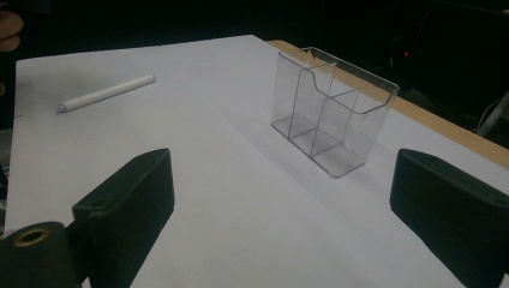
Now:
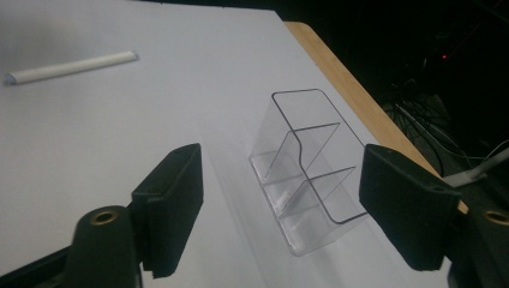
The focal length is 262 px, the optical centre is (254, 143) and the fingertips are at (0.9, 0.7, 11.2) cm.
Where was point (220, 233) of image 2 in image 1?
[266, 174]
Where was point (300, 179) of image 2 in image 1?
[321, 103]
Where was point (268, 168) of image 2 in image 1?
[289, 128]
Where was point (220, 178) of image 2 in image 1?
[252, 141]
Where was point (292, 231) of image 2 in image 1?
[326, 162]
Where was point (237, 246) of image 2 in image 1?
[284, 181]
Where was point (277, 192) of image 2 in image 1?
[303, 141]
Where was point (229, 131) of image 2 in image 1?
[247, 111]
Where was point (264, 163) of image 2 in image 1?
[284, 125]
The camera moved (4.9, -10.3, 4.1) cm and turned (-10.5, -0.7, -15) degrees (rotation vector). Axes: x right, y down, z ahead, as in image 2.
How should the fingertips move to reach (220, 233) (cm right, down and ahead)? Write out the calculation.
Match in image 1: (266, 174)
Lens distortion: small
Without the rotation = (266, 174) rotated by (10.5, 0.7, 15) degrees = (267, 129)
Disparity in y = 129 - 233 = -104 px
Pixels from centre = 129 - 143 = -14 px
Depth = (focal length * move down - pixels from centre * move ahead) / disparity = (262 * (-10.3) - (-14) * 4.1) / (-104) = (-2698.6 - (-57.4)) / (-104) = -2641.2 / (-104) = 25.4 cm
Right of the camera = (x - centre x) * depth / focal length = (220 - 254) * 25.4 / 262 = -3.3 cm
Down from the camera = (y - centre y) * depth / focal length = (233 - 143) * 25.4 / 262 = 8.7 cm
Offset = (right, down, depth) - fingertips = (-3.3, 8.7, 25.4) - (0.9, 0.7, 11.2) = (-4.2, 8.0, 14.2) cm
Would closing now pinch that exact spot? no
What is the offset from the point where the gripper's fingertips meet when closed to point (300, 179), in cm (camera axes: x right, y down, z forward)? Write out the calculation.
Match in image 1: (321, 103)
Lens distortion: small
Without the rotation = (321, 103) rotated by (10.5, 0.7, 15) degrees = (342, 73)
Disparity in y = 73 - 179 = -106 px
Pixels from centre = 73 - 143 = -70 px
Depth = (focal length * move down - pixels from centre * move ahead) / disparity = (262 * (-10.3) - (-70) * 4.1) / (-106) = (-2698.6 - (-287)) / (-106) = -2411.6 / (-106) = 22.8 cm
Right of the camera = (x - centre x) * depth / focal length = (300 - 254) * 22.8 / 262 = 4.0 cm
Down from the camera = (y - centre y) * depth / focal length = (179 - 143) * 22.8 / 262 = 3.1 cm
Offset = (right, down, depth) - fingertips = (4.0, 3.1, 22.8) - (0.9, 0.7, 11.2) = (3.1, 2.4, 11.6) cm
Would closing now pinch that exact spot? no
